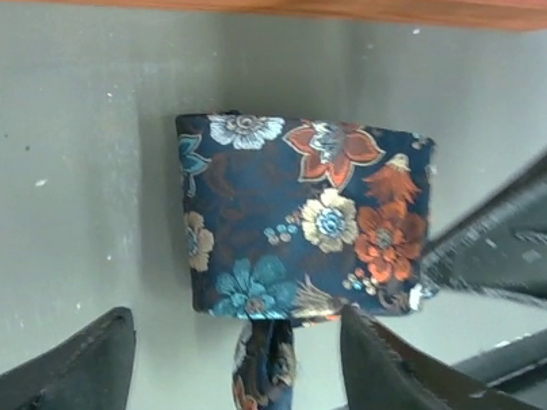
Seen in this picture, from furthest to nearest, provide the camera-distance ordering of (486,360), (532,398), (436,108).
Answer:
(532,398) > (486,360) > (436,108)

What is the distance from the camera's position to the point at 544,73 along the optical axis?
13.11 inches

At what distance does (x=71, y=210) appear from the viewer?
20.2 cm

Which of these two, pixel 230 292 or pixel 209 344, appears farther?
pixel 209 344

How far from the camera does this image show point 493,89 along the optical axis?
1.026 ft

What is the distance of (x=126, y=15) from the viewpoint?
0.675 ft

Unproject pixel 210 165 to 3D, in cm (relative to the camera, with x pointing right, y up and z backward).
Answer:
(-2.3, 1.4, -19.4)

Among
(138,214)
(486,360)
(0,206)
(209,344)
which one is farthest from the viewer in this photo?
(486,360)

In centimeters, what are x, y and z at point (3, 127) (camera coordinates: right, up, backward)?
(-9.8, 2.8, -18.7)

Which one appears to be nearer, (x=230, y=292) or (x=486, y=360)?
(x=230, y=292)

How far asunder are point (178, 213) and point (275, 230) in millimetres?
55

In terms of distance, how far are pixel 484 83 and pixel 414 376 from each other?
0.25 m

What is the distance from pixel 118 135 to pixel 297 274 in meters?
0.09

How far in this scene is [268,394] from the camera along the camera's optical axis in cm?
18.8

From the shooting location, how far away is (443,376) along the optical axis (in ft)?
0.31

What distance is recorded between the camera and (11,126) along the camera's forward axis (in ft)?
0.62

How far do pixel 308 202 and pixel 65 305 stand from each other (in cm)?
10.5

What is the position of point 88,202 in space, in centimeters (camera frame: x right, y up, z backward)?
(-7.3, 0.1, -20.6)

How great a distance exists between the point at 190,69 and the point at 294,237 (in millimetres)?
85

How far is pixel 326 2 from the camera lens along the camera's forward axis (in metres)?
0.22

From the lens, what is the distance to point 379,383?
0.349ft

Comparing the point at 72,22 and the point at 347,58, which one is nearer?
the point at 72,22
